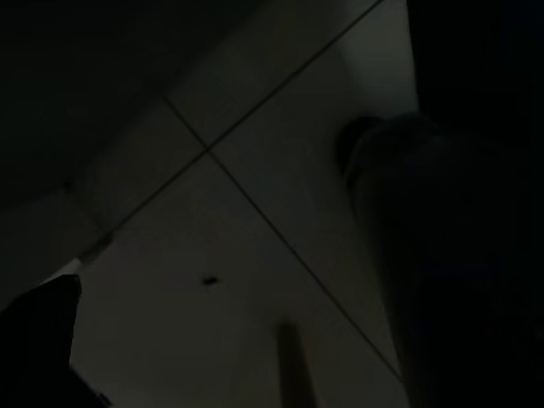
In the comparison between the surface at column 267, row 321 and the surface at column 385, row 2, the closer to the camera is the surface at column 385, row 2.
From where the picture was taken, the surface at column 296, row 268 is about 24.8 inches away.
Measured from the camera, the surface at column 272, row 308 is 25.2 inches away.
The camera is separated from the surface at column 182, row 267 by 24.9 inches.
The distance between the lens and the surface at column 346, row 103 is 23.1 inches.
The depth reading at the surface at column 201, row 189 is 24.2 inches.
